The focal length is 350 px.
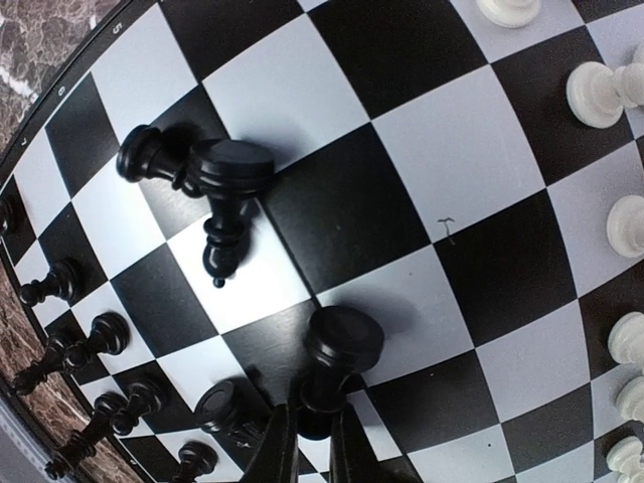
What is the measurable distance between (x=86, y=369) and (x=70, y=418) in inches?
3.82

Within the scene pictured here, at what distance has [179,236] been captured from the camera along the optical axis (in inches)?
3.63

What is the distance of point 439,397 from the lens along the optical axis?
8.7 centimetres

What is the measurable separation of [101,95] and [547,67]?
0.408 feet

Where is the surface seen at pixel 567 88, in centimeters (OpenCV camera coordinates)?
(5.9, -3.6, 6.0)

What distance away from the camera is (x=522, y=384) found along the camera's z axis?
0.081 metres

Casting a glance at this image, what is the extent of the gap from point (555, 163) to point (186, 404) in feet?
0.443

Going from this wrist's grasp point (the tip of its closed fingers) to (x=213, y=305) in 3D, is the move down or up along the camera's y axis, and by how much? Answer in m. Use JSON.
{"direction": "up", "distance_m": 0.034}

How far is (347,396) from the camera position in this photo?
9.3cm

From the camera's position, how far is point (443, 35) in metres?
0.065

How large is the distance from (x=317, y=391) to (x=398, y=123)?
6.7cm

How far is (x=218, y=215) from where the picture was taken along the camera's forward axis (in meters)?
0.076

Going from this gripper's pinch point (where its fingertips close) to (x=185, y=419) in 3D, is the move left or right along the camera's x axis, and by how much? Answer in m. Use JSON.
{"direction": "left", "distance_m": 0.048}

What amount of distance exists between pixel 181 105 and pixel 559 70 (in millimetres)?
96

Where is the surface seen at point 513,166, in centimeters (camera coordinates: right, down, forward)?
(4.6, -1.7, 6.9)

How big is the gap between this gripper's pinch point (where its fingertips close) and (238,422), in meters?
0.022

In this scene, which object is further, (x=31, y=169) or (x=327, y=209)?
(x=31, y=169)

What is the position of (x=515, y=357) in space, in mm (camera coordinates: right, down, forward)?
(55, 32, 79)

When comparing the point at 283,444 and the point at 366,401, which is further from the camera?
the point at 366,401

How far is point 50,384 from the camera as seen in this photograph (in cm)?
16.3

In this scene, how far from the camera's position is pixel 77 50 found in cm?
8.6

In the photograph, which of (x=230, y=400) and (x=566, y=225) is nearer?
(x=566, y=225)

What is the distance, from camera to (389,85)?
0.232ft

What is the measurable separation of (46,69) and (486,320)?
0.192 metres

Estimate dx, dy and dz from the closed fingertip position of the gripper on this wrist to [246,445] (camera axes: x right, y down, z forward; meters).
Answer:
(-0.022, 0.013, 0.003)
